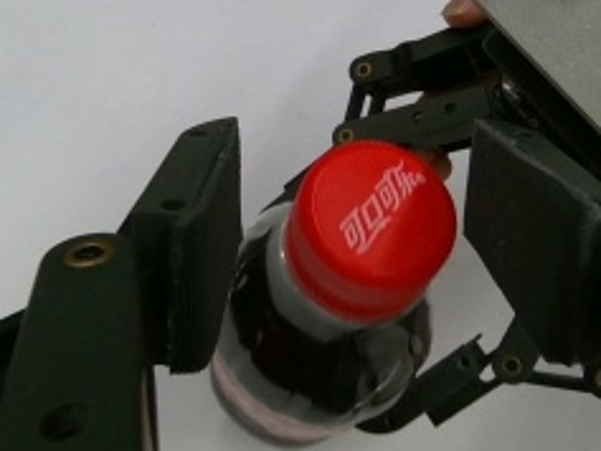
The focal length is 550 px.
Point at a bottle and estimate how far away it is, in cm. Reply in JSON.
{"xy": [323, 348], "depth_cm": 12.6}
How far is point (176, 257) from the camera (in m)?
0.076
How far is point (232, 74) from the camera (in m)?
0.340
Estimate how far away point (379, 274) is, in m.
0.100
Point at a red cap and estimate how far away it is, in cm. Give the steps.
Position in the image: (371, 226)
Endpoints: (329, 311), (409, 152)
Span in pixels = sqrt((409 - 329)**2 + (311 - 152)**2) = 178 px
True span ~ 3.5 cm
Depth = focal length * true span / span in pixels = 550 * 3.5 / 178 = 10.8 cm
